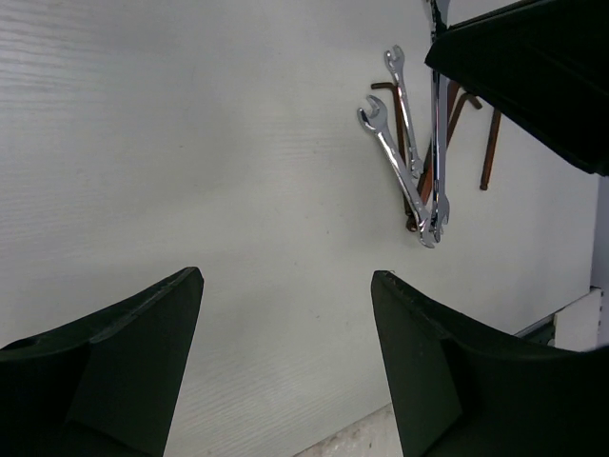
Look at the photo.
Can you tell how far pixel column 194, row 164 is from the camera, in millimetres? 244 millimetres.
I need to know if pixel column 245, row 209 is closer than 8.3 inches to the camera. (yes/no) No.
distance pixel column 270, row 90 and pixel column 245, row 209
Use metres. 0.088 metres.
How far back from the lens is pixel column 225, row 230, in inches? 10.3 inches.
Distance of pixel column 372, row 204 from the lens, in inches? 13.3 inches.
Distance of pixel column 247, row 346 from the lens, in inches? 11.2 inches.
